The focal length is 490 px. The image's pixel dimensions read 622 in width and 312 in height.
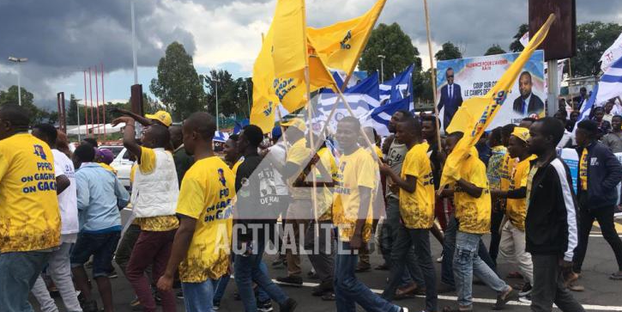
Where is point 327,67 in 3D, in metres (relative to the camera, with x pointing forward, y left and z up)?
(5.43, -0.18, 0.97)

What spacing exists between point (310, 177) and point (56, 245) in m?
2.52

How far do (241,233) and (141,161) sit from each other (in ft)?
3.68

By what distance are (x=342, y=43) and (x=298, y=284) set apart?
2919 mm

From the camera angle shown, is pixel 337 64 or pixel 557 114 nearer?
pixel 337 64

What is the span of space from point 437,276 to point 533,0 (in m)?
5.35

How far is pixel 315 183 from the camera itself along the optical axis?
4882mm

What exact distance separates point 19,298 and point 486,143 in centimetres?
598

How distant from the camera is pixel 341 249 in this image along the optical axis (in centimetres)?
408

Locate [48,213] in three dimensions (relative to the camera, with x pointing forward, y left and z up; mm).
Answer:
(3560, 1922, -421)

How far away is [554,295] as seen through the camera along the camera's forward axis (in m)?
3.62

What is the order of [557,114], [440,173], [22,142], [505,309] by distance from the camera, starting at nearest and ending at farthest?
[22,142], [505,309], [440,173], [557,114]

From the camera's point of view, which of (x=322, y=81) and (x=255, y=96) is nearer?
(x=322, y=81)

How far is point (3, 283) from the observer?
341cm

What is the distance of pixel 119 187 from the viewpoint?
544cm

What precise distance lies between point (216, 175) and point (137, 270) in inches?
68.3

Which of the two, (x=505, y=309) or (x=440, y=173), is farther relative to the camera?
(x=440, y=173)

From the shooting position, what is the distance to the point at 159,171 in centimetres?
440

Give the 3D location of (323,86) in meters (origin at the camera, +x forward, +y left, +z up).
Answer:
(5.32, -0.14, 0.75)

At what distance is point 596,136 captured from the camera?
19.3 ft

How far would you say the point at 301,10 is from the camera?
4.86 m

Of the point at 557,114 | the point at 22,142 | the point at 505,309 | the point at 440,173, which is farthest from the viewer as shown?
the point at 557,114

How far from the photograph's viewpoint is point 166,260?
451 cm
